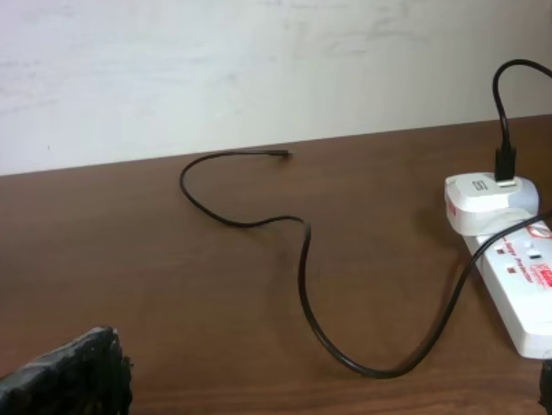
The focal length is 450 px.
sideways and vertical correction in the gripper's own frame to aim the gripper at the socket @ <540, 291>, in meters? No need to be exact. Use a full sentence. Aligning the claw with the socket @ <540, 291> in gripper coordinates takes 0.13 m right and 0.12 m down.
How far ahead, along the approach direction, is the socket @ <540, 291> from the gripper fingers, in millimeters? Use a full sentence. The remaining forward travel before the fingers are even with the socket @ <540, 291> is 174 mm.
